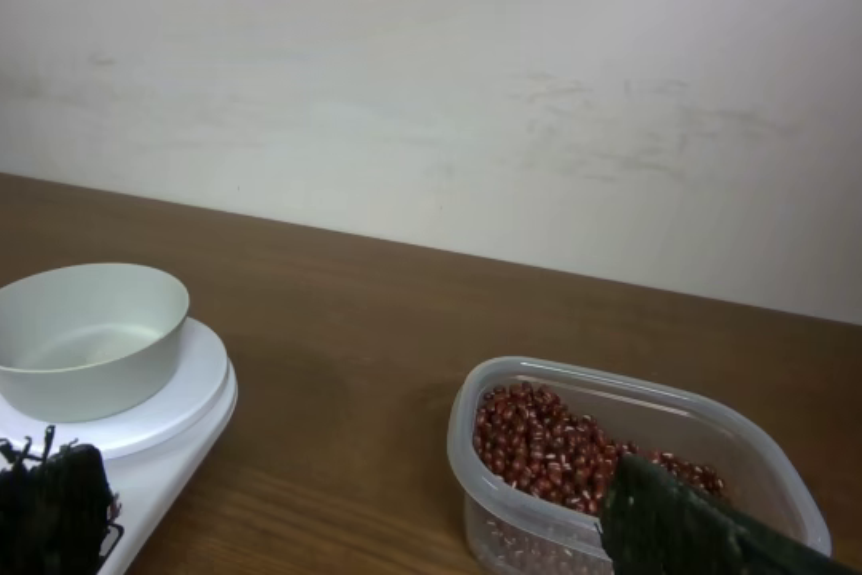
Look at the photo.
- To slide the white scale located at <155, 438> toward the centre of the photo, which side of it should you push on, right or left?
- left
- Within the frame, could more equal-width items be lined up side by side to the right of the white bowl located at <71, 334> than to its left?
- yes
